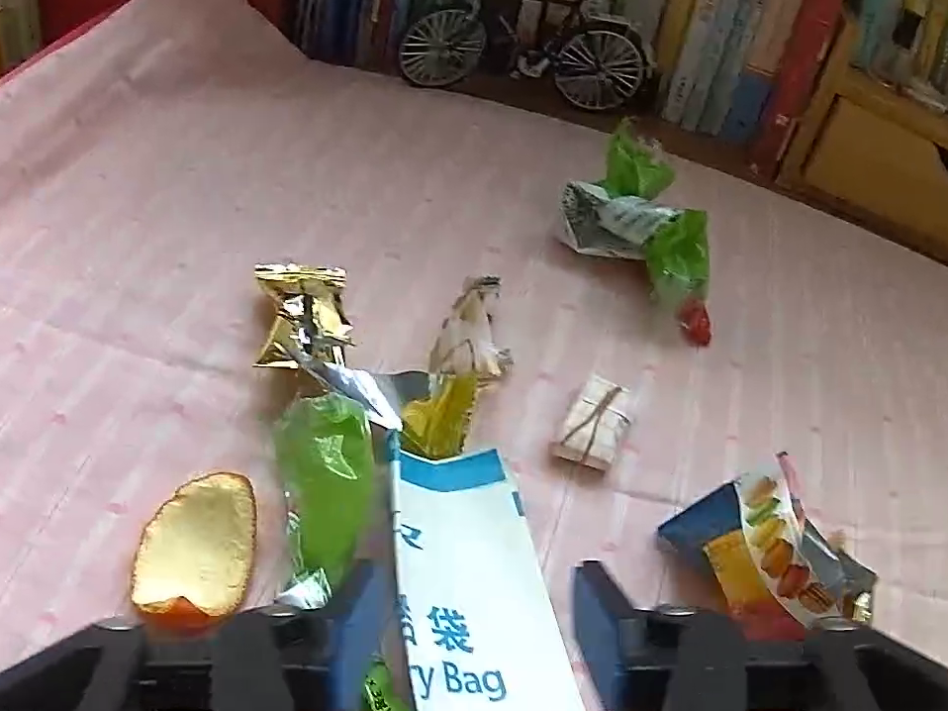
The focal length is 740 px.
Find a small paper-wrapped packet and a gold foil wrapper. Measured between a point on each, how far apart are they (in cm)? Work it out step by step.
Small paper-wrapped packet: pixel (594, 426), depth ≈ 29.3 cm
Gold foil wrapper: pixel (298, 317), depth ≈ 28.7 cm
Difference in the image plane ≈ 12.5 cm
Depth difference = 29.3 - 28.7 = 0.6 cm
Distance = √(difference in the image plane² + depth difference²) = √(12.5² + 0.6²) = 12.5 cm
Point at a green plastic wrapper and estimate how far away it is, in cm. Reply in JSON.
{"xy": [324, 467], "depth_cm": 22.3}
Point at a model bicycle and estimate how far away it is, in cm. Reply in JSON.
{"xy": [526, 42], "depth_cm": 47.3}
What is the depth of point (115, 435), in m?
0.267
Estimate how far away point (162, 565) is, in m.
0.231
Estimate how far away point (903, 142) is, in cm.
42.7
